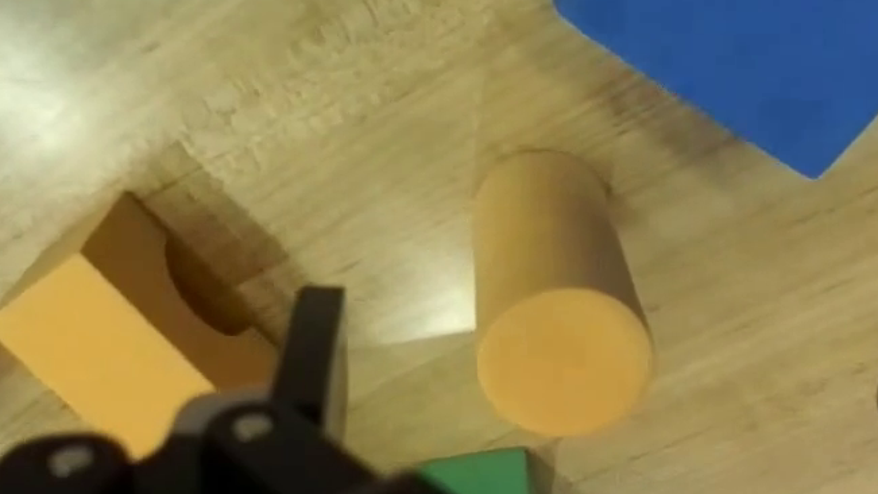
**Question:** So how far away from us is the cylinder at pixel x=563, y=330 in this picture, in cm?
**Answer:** 20.6 cm

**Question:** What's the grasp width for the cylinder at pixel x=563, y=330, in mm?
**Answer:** 35 mm

